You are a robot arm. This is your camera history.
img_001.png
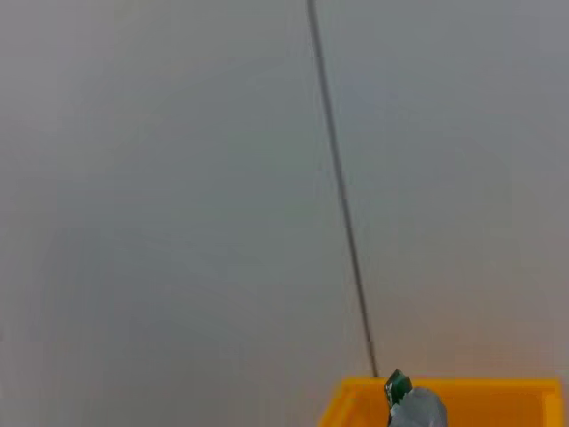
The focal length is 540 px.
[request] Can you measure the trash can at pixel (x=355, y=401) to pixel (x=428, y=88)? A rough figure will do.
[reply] 21cm.
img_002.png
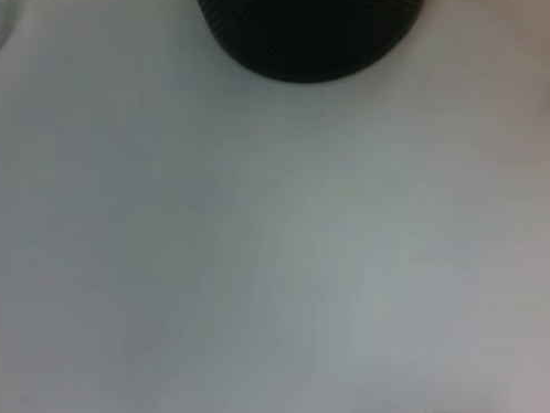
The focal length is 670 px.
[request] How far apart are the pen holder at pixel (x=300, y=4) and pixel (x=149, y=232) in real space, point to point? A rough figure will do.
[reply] 9cm.
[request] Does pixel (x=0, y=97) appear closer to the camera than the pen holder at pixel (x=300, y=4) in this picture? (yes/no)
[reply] No.
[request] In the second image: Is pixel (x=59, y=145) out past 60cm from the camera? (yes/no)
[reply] No.
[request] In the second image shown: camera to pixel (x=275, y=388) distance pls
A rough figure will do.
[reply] 21cm.
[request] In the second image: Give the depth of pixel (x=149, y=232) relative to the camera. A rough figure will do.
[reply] 23cm.
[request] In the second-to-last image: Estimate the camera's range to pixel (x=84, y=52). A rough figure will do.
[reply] 40cm.
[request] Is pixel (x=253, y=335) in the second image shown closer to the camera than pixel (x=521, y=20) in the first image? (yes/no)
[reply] Yes.
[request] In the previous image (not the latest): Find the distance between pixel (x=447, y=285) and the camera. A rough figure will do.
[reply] 35cm.
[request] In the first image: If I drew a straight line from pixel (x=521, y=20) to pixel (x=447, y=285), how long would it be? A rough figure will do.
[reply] 16cm.
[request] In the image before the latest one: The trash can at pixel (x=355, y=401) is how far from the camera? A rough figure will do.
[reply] 37cm.
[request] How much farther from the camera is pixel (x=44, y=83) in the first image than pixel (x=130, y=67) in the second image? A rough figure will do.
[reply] 18cm.
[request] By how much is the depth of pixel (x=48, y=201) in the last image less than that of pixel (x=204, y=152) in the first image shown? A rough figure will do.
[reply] 15cm.
